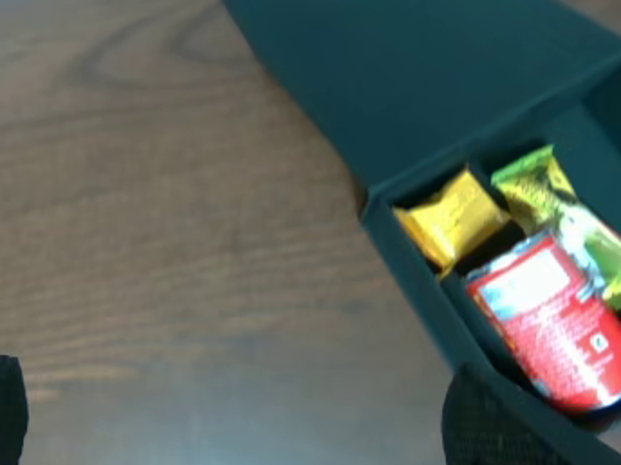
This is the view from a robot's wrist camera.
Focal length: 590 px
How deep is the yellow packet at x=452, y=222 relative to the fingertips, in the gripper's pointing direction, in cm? 28.7
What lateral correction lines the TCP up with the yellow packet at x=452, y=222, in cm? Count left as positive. -15.7
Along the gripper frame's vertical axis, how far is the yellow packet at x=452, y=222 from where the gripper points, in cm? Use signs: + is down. 13.6
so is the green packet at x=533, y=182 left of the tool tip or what No.
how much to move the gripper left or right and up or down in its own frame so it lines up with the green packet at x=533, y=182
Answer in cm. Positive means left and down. (-21.4, 11.0)
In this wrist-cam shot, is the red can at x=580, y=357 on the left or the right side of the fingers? right
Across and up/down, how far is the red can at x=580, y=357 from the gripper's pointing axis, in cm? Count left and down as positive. (-21.0, 17.5)
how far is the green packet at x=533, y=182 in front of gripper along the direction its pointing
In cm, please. 29.8
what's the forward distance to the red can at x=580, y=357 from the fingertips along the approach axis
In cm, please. 19.5
